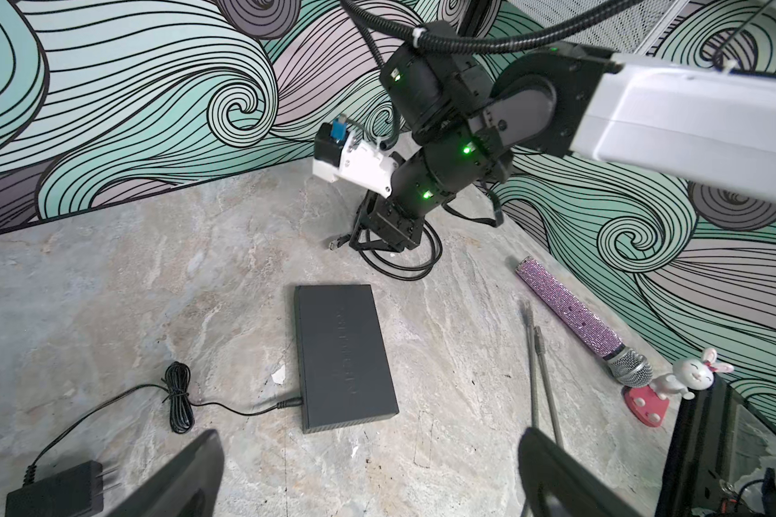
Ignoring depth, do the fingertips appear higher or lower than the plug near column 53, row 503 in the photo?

Higher

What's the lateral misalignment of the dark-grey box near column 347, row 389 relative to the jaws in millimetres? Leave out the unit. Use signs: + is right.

-22

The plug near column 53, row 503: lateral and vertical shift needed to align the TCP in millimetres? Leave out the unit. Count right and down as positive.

(-241, 169)

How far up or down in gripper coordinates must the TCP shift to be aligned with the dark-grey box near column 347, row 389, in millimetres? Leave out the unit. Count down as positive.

180

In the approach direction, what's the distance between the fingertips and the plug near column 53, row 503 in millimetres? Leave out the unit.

74

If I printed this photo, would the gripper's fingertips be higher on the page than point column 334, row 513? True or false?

True

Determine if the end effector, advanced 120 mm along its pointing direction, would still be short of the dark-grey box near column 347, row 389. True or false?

True

